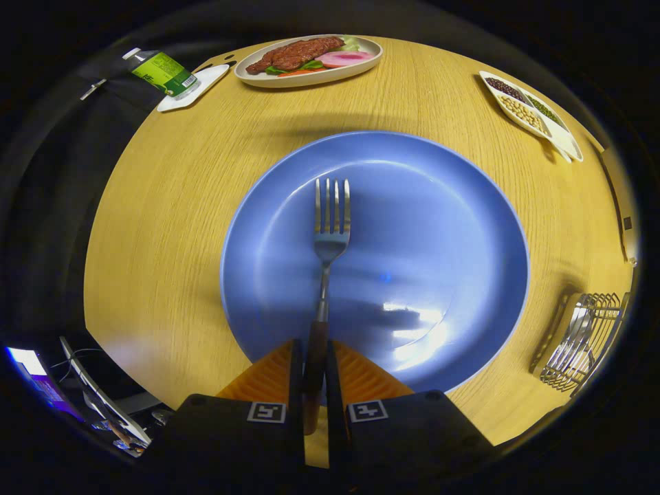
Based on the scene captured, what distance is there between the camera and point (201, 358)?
0.15 m

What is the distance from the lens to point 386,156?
0.481 ft

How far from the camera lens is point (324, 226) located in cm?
14.7

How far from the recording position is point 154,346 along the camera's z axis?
0.17m

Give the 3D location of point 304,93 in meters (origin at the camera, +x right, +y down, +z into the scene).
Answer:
(-0.023, -0.197, 0.193)

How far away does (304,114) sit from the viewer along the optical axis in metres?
0.18

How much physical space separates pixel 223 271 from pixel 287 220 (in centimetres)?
5.8

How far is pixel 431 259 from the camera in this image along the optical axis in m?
0.14

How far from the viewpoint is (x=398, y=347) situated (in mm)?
127

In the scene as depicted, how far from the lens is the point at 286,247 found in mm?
149

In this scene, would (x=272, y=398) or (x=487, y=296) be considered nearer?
(x=272, y=398)

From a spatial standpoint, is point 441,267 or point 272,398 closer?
point 272,398

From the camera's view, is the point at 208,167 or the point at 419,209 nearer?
the point at 419,209

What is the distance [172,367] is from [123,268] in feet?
0.50

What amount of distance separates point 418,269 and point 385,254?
2.4 centimetres

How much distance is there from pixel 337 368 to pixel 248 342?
6.4 centimetres

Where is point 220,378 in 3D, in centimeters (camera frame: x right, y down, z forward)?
(-9.5, 13.3, 15.0)
